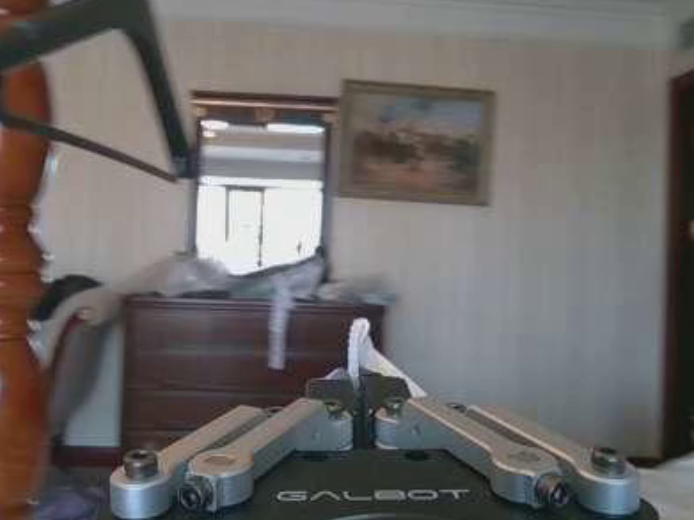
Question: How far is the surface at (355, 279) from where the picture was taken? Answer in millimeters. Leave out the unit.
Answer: 3301

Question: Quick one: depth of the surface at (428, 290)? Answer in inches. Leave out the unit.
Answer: 145.6

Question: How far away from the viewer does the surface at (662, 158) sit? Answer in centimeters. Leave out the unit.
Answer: 384.2

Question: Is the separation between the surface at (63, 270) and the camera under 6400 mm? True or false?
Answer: True

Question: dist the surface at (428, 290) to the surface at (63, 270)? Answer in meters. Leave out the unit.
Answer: 1.872

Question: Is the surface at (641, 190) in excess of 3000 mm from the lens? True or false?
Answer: True

